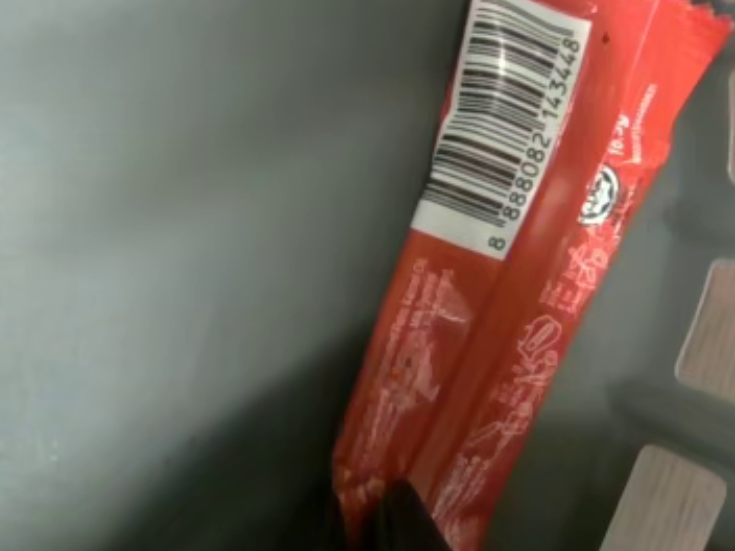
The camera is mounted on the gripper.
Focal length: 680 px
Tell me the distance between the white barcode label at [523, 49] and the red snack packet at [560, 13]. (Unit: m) I get 0.006 m.
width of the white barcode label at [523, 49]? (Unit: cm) roughly 1.5 cm
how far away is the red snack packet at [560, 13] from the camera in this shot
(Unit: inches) Looks like 3.4 in.
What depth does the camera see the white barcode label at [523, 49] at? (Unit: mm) I'd estimate 87 mm.
